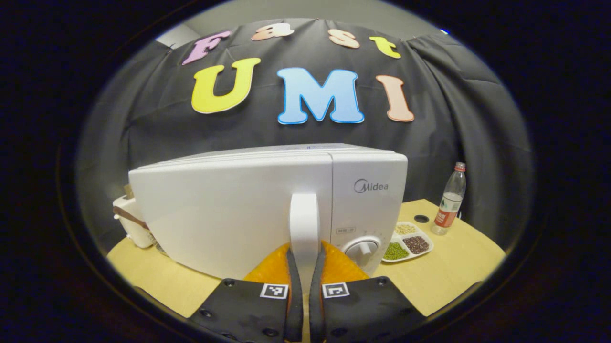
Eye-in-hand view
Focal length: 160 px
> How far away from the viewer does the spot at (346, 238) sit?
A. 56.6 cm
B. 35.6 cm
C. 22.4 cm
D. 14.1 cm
D. 14.1 cm
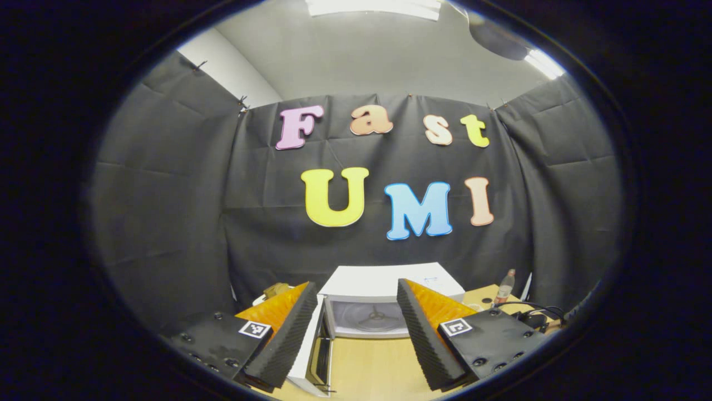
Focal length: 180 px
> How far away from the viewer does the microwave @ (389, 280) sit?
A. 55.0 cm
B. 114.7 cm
A. 55.0 cm
